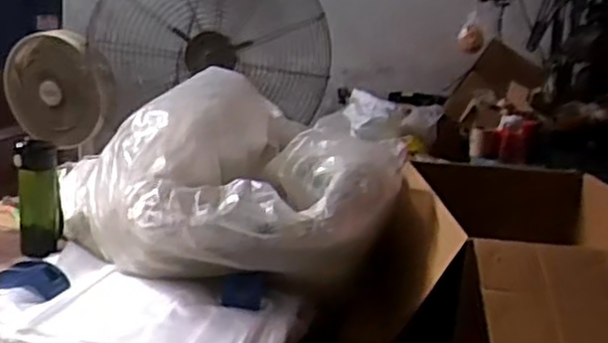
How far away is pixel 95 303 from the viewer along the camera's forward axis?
1.093 m

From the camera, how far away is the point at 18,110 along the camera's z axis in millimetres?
2170

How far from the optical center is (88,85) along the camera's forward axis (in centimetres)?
216.3

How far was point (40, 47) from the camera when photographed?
85.23 inches

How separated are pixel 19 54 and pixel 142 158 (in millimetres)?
1134

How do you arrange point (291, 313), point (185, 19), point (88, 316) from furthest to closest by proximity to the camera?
point (185, 19)
point (291, 313)
point (88, 316)

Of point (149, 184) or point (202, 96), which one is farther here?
point (202, 96)

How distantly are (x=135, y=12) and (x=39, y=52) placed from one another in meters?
0.308

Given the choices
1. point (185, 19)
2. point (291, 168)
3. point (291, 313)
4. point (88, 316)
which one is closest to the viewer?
point (88, 316)

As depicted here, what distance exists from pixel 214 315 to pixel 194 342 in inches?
3.26

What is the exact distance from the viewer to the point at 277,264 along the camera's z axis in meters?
1.200

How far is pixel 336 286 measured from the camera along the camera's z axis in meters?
1.414

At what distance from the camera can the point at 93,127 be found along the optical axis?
2177 millimetres

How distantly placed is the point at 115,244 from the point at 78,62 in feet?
3.532

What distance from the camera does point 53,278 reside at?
1.181 m

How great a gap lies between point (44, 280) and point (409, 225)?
75.9 centimetres

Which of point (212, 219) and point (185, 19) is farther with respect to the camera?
point (185, 19)

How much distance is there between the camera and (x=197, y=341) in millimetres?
1032

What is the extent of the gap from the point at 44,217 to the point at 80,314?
0.369 meters

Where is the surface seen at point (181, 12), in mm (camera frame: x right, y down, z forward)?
(-357, -462, 2130)

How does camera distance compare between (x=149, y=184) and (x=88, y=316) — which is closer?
(x=88, y=316)

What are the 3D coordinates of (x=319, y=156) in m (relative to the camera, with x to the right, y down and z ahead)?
(0.030, -0.029, 1.447)

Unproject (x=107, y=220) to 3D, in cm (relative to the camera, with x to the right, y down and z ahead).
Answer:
(-33.4, 8.3, 125.1)
